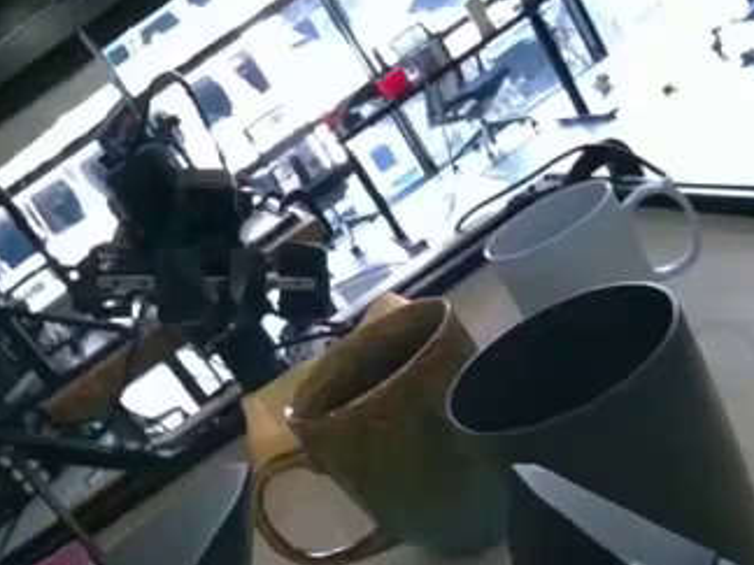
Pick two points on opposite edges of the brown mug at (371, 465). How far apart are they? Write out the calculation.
True size ≈ 12.0 cm
Endpoints: (345, 337), (389, 546)
Size in pixels = √((389 - 345)² + (546 - 337)²) = 214 px
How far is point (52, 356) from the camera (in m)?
2.081
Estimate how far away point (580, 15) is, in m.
3.931
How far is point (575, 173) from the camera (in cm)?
74.3
